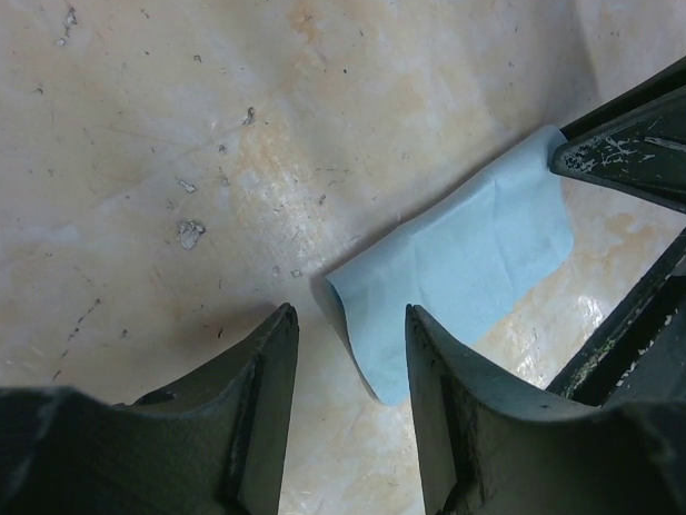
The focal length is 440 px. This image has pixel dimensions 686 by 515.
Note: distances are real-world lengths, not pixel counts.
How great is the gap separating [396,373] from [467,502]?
0.107m

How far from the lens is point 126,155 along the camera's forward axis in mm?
128

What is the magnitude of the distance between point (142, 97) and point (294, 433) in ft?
0.406

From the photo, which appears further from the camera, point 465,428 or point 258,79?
point 258,79

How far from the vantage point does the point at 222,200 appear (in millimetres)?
142

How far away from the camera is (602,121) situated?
0.194m

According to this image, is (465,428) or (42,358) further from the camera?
(42,358)

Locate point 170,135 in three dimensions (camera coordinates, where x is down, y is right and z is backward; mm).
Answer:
(-38, -53, -134)

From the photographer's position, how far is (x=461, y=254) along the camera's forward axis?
19.1 centimetres

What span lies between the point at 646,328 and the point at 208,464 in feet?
1.037

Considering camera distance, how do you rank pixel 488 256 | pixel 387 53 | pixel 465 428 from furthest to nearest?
1. pixel 488 256
2. pixel 387 53
3. pixel 465 428

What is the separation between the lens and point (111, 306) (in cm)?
12.9

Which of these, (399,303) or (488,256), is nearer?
(399,303)

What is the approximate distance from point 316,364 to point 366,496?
2.52 inches

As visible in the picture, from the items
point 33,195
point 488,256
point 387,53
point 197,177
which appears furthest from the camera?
point 488,256

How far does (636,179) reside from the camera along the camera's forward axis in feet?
0.595

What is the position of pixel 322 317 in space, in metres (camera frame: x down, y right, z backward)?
(0.022, -0.007, -0.163)

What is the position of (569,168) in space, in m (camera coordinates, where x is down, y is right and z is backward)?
(-0.040, 0.101, -0.192)

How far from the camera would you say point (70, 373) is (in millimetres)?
125

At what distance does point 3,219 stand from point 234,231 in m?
0.061

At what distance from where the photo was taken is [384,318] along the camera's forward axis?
170 mm

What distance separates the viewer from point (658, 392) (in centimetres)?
28.2
